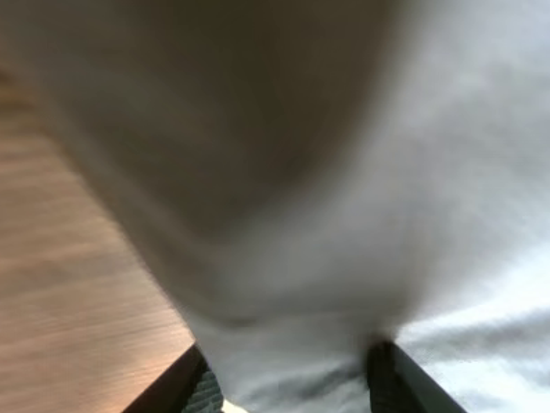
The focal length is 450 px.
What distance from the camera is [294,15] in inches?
3.69

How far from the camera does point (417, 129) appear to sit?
0.374 feet

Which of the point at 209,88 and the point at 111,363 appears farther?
the point at 111,363

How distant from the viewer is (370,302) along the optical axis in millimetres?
138

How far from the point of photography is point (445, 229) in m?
0.132

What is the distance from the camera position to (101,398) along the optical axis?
16.1 cm

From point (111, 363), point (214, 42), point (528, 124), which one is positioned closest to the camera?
point (214, 42)

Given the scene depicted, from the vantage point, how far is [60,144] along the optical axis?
0.102m

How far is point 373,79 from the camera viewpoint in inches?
4.13

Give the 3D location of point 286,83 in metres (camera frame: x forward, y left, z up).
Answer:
(0.103, -0.003, 0.028)

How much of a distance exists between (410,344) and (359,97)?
8.2 centimetres

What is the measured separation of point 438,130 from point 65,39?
8.9cm

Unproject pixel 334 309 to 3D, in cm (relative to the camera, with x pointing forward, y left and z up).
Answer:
(13.8, -1.9, -3.2)

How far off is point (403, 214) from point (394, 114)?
3.1 cm

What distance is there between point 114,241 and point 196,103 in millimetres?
44

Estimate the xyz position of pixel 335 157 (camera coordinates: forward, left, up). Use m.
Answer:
(0.115, -0.016, 0.013)

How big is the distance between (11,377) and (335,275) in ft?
0.352

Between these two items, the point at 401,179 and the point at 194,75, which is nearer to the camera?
the point at 194,75

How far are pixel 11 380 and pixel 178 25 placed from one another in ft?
0.408

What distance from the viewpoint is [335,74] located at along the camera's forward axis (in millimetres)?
103

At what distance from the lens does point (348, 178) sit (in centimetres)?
11.9

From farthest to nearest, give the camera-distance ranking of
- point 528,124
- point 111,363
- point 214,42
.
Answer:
point 111,363 > point 528,124 > point 214,42

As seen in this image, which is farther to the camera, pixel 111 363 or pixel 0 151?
pixel 111 363
